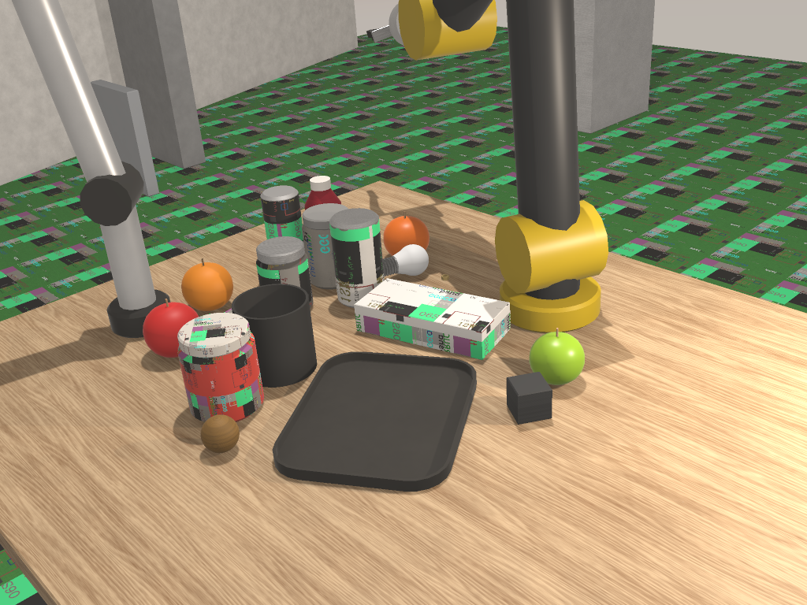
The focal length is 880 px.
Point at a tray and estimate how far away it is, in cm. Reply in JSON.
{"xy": [378, 421], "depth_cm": 94.5}
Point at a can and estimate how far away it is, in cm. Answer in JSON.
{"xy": [356, 254], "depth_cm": 114.6}
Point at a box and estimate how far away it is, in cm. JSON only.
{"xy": [433, 317], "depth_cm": 106.8}
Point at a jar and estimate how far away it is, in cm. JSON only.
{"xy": [220, 366], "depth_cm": 92.5}
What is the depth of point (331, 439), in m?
0.92
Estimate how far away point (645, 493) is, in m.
0.82
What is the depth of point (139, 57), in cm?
395.8
